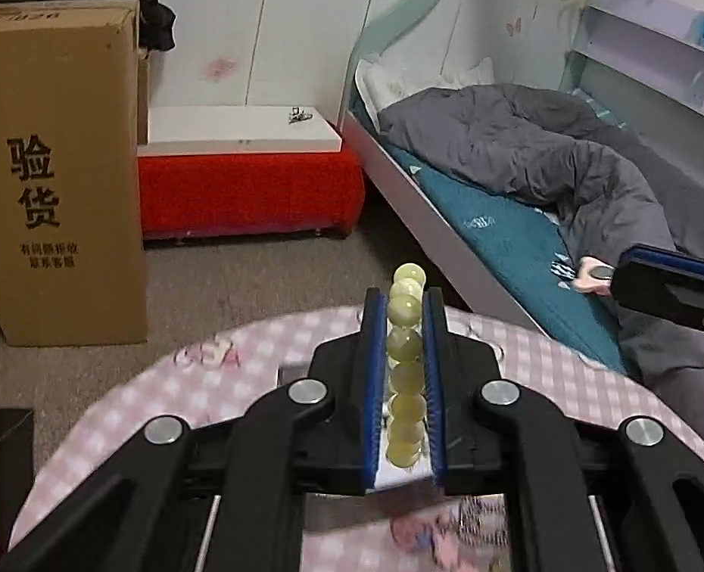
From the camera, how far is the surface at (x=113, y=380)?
Around 109.4 centimetres
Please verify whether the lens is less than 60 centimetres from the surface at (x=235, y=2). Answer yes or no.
No
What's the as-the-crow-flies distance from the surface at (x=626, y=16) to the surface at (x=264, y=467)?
Around 225.7 centimetres
